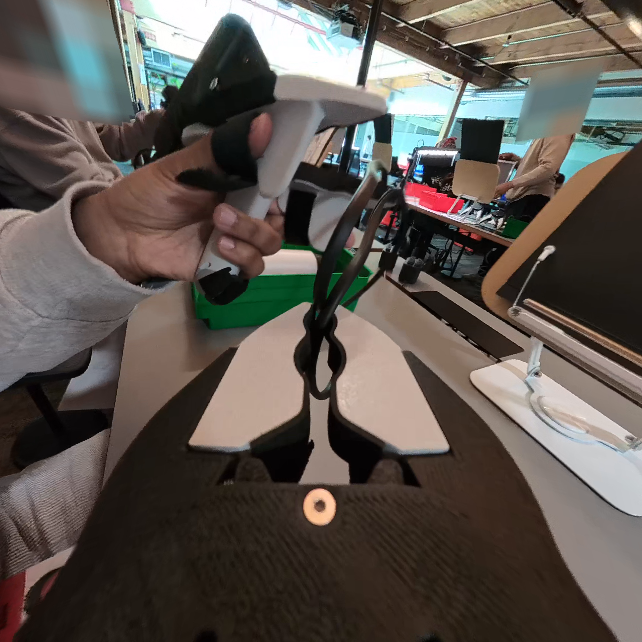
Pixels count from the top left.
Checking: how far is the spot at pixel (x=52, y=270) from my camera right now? ~17.1 cm
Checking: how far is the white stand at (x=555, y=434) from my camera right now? ~36.8 cm
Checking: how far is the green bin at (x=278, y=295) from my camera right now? ~42.7 cm
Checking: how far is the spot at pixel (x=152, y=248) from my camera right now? ~18.5 cm
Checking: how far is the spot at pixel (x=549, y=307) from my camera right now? ~33.2 cm
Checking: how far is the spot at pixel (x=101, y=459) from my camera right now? ~31.9 cm
